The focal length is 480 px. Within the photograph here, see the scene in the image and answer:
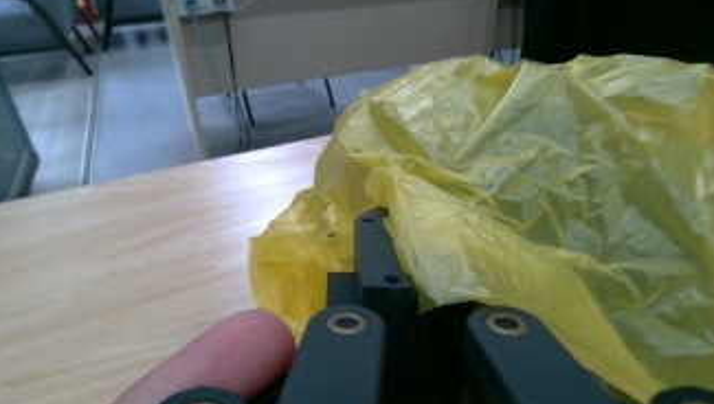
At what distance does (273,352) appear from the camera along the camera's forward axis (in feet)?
0.247

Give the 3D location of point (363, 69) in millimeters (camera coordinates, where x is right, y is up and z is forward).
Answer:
(24, 496, 1803)

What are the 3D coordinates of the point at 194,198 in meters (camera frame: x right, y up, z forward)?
(-0.160, 0.003, 0.469)

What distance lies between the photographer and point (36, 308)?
34.4cm

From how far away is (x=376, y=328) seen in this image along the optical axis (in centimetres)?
7.0

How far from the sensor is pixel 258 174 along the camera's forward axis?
508mm

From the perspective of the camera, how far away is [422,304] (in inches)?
3.20

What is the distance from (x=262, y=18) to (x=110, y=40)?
8.197ft

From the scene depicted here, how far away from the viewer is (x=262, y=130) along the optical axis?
216.3 centimetres

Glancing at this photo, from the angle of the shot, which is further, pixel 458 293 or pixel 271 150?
pixel 271 150

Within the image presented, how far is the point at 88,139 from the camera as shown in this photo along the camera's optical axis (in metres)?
2.108

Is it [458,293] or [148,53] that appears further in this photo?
[148,53]

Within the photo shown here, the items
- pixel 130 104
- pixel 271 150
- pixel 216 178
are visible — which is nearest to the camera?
pixel 216 178

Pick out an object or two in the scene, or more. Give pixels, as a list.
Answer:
- yellow film (460, 229)

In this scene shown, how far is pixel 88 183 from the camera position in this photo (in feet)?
5.868

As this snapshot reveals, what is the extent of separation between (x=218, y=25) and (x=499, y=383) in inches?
63.86

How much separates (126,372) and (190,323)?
50 mm

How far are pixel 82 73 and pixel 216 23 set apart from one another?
72.85 inches
